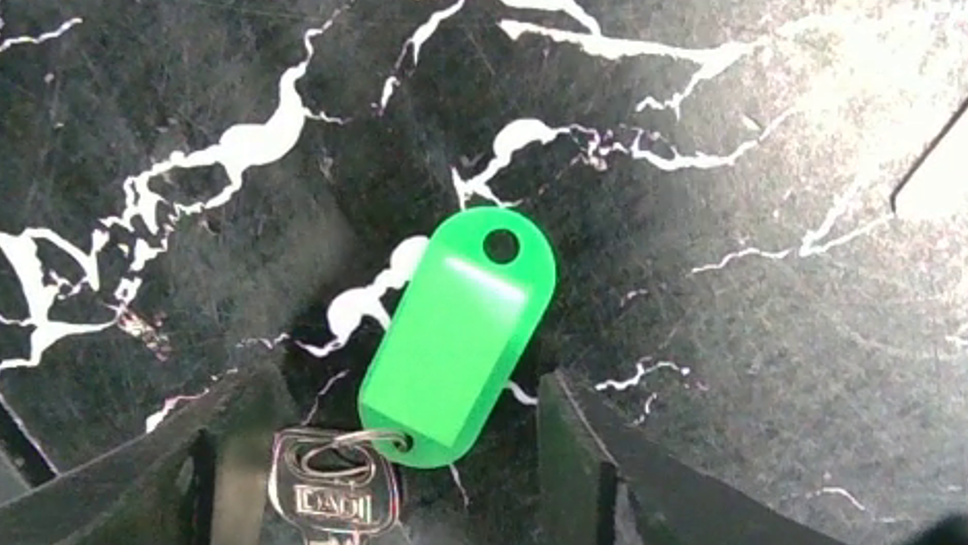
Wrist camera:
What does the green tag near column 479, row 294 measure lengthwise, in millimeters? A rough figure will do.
49 mm
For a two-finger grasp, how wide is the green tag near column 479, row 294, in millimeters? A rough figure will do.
21 mm
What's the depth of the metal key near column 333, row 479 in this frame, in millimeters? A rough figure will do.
162 mm
